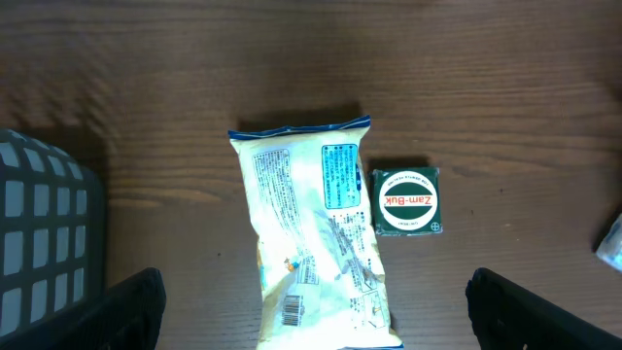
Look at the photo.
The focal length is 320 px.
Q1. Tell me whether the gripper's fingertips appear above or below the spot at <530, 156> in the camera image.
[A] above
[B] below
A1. B

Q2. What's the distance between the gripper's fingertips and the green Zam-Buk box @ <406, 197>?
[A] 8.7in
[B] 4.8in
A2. A

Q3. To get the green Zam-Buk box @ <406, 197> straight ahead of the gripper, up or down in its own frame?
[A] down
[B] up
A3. A

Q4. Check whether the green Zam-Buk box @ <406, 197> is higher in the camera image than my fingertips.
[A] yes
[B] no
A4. A

